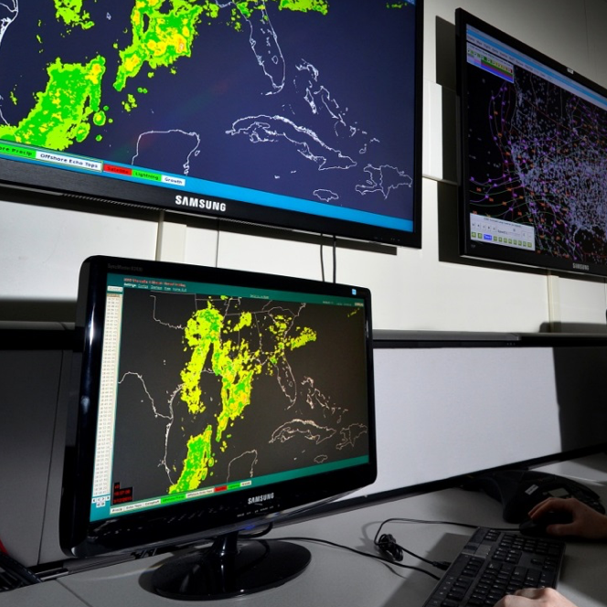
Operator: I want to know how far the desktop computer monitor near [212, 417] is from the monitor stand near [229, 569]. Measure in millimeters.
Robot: around 183 millimeters
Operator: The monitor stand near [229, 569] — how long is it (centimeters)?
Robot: around 18.8 centimeters
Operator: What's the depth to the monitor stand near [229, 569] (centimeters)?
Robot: around 88.2 centimeters
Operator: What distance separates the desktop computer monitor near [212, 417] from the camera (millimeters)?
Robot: around 866 millimeters
